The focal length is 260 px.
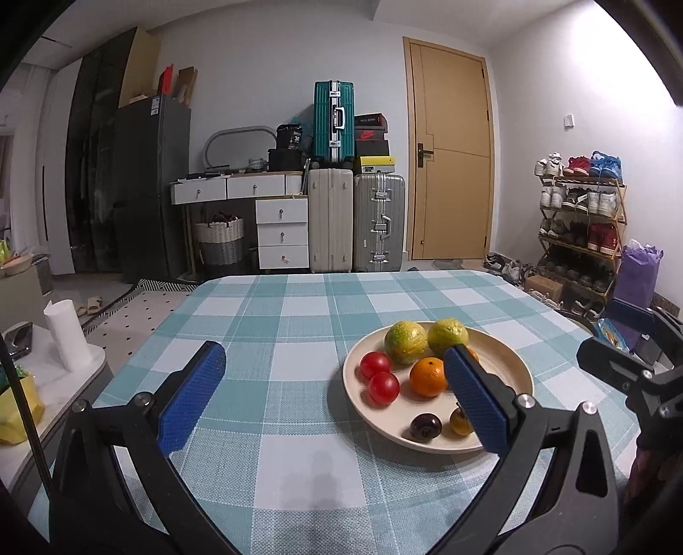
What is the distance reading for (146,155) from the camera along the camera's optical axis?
138.1cm

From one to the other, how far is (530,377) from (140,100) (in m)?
2.36

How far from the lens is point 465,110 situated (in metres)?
1.95

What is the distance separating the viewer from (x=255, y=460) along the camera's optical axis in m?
0.16

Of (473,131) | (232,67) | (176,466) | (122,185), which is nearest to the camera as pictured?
(176,466)

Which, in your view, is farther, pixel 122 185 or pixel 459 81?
pixel 459 81

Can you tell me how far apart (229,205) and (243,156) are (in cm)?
42.1

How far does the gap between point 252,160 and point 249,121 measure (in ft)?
1.32

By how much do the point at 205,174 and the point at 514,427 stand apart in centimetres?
191.1

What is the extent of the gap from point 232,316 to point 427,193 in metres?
2.16

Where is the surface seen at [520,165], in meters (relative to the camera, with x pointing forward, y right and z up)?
(1.809, 1.682, 0.916)

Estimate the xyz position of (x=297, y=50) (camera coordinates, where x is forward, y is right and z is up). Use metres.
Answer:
(1.687, -0.320, 1.883)

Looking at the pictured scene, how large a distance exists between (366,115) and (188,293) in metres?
1.77

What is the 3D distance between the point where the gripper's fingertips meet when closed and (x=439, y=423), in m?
0.12

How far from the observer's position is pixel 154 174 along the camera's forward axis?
1.43m

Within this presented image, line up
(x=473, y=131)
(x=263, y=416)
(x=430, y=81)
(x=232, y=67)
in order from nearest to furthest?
(x=263, y=416)
(x=232, y=67)
(x=430, y=81)
(x=473, y=131)

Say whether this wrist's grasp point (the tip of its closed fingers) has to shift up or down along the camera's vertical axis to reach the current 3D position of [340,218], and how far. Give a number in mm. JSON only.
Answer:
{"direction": "up", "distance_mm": 349}

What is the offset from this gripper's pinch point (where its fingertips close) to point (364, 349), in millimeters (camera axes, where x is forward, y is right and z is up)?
(149, 33, -56)

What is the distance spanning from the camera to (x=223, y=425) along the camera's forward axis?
0.612 feet

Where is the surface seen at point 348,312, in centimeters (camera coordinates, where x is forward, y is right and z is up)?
(41.0, 2.1, -7.1)

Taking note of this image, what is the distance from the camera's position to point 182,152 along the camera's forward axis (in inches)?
68.01

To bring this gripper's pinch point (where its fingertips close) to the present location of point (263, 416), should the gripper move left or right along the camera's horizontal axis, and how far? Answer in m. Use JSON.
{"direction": "left", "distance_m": 0.064}

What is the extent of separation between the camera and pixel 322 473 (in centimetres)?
14.9

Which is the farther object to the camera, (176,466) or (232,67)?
(232,67)

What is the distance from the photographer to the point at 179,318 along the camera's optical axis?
14.47 inches

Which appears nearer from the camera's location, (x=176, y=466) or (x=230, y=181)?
(x=176, y=466)

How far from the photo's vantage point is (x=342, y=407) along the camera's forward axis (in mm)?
218
